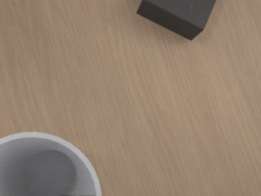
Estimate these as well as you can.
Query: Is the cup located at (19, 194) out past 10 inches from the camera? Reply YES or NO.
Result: NO
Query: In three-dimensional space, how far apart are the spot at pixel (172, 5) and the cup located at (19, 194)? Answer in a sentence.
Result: The distance separating the spot at pixel (172, 5) and the cup located at (19, 194) is roughly 9.1 inches.
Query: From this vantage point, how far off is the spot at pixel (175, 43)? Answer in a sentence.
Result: The spot at pixel (175, 43) is at a depth of 11.3 inches.
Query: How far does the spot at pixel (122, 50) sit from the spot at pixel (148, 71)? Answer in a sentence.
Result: From the spot at pixel (148, 71) to the spot at pixel (122, 50) it is 1.5 inches.
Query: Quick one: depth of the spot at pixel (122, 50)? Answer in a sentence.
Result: The spot at pixel (122, 50) has a depth from the camera of 10.7 inches.
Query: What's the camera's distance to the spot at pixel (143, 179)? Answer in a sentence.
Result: The depth of the spot at pixel (143, 179) is 10.0 inches.
